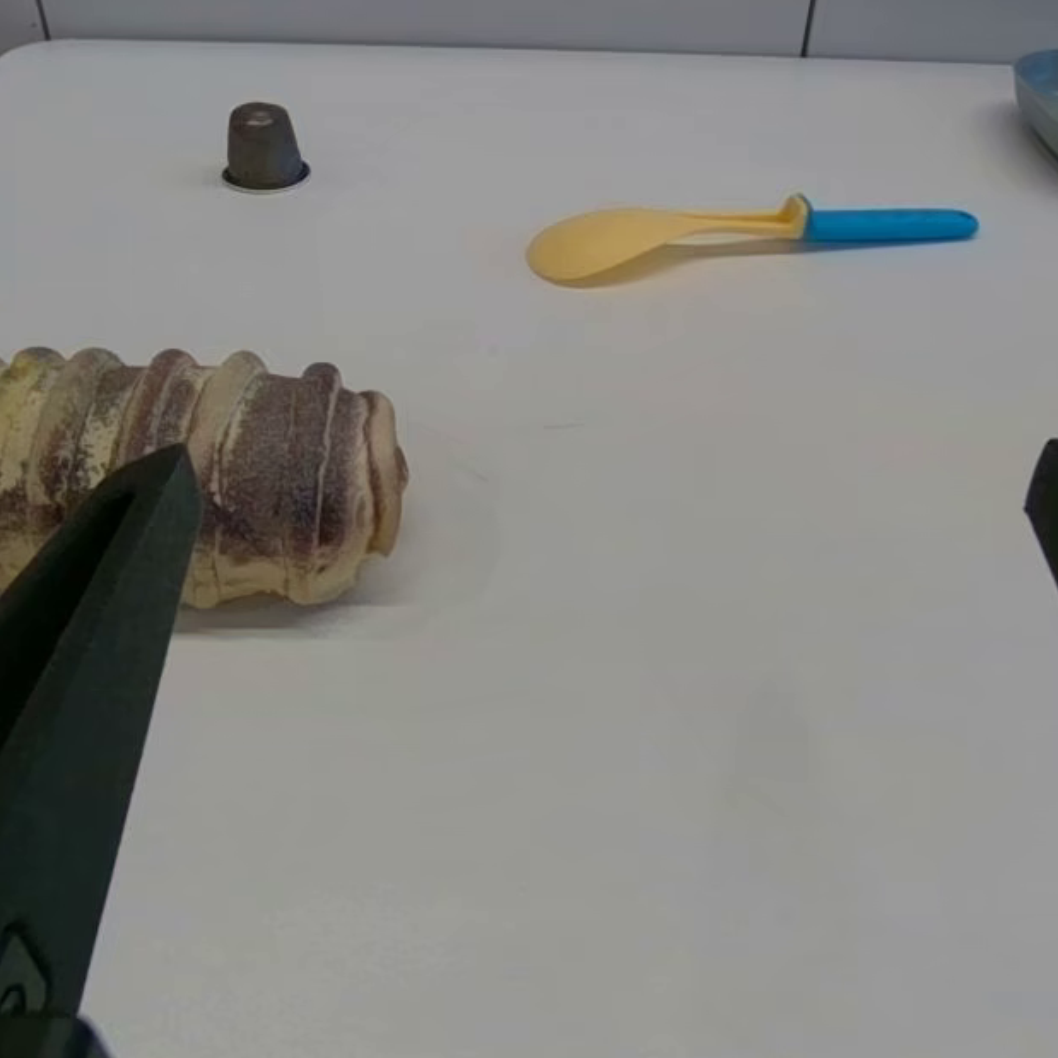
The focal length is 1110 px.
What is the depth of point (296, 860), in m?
0.21
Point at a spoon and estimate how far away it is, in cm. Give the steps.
Location: (593, 241)
Edges: (528, 252), (923, 208)
Apparent size = √((923 − 528)² + (252 − 208)²) = 397 px
Actual size ≈ 15.4 cm
Distance from the camera = focal length × actual size ÷ apparent size = 1110 × 15.4 ÷ 397 = 43.1 cm
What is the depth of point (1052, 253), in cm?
41.9
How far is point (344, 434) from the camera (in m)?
0.26
